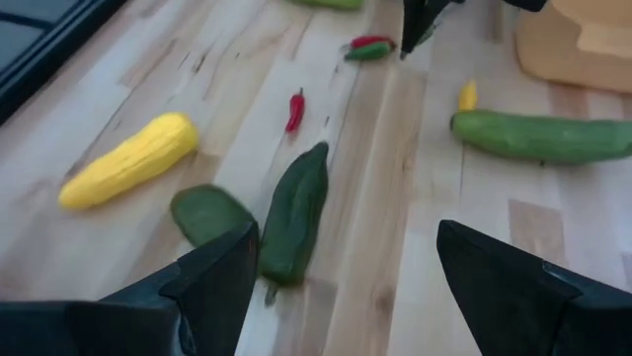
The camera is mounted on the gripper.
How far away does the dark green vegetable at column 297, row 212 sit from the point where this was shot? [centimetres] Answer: I'd estimate 24.6cm.
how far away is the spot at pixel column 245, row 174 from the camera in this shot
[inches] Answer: Roughly 11.6in.
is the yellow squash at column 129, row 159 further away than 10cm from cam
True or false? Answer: True
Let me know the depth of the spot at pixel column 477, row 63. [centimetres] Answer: The spot at pixel column 477, row 63 sits about 37.9cm away.
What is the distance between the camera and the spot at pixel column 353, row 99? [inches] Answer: 13.6in.
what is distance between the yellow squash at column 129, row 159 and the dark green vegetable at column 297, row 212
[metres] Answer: 0.146m or so.
